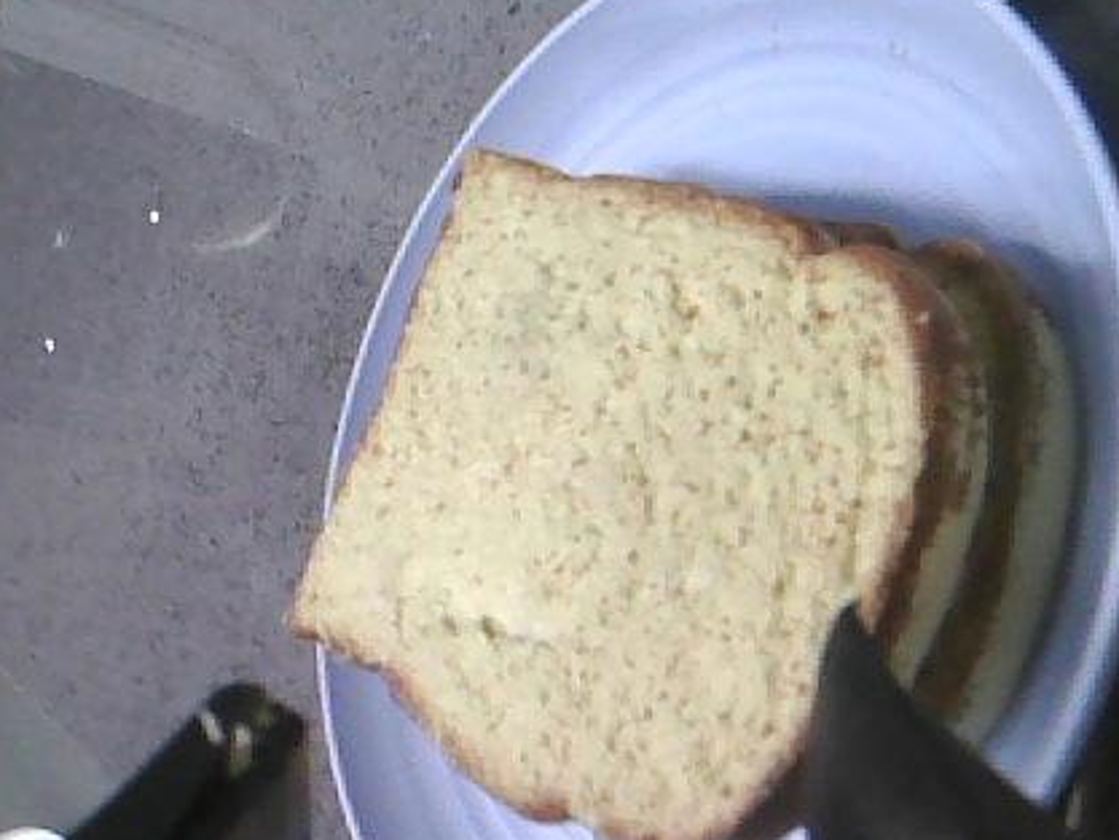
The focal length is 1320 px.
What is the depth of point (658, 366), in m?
0.228
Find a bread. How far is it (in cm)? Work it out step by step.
Location: (637, 521)
Edges: (507, 801), (745, 206)
Span in the image = √((745 - 507)² + (801 - 206)²) = 641 px
Physical span ≈ 11.1 cm
Distance from the camera = focal length · physical span / span in the image = 1320 · 11.1 / 641 = 22.9 cm
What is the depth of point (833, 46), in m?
0.270
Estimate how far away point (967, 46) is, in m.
0.230
